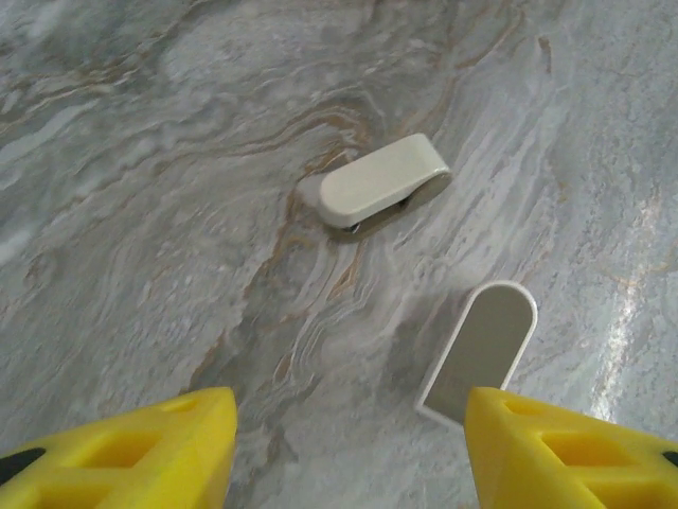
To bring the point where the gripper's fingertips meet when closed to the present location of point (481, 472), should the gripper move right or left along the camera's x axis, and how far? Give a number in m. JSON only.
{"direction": "right", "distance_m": 0.026}

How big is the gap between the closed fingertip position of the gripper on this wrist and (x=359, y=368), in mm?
110

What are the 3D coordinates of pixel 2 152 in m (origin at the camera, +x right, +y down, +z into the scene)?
(-0.207, -0.062, 0.249)

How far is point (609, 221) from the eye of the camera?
0.205 metres

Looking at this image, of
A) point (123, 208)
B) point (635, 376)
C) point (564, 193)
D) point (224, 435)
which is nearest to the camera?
point (224, 435)

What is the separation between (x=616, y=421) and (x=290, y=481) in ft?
0.494

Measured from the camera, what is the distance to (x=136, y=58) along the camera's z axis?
10.05 inches

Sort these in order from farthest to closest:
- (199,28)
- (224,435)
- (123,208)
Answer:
(199,28), (123,208), (224,435)

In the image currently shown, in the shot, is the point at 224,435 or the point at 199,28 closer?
the point at 224,435

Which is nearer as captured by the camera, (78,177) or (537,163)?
(537,163)

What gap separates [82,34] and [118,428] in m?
0.289

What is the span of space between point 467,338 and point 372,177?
78 millimetres

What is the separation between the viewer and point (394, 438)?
19.3 centimetres

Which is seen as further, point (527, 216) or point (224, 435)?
point (527, 216)

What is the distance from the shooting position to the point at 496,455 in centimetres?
7.5

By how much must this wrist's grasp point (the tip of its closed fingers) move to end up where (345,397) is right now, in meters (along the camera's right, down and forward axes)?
(0.000, 0.033, 0.106)

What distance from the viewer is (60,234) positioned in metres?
0.233

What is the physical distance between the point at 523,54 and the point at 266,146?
15.3 cm

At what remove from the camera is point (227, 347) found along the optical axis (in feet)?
0.688

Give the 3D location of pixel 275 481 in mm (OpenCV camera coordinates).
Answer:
(-32, 106, 193)

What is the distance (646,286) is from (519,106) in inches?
4.37

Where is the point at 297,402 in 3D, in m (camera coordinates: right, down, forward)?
(-0.023, 0.071, 0.200)

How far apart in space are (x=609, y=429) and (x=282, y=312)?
16.1 cm

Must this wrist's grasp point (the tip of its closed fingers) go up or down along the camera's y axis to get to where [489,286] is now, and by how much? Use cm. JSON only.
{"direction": "up", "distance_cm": 2.3}

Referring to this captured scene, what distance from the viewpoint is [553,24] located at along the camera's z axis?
0.233 metres

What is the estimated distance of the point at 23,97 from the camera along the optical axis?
0.257m

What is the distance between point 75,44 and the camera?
26.2 cm
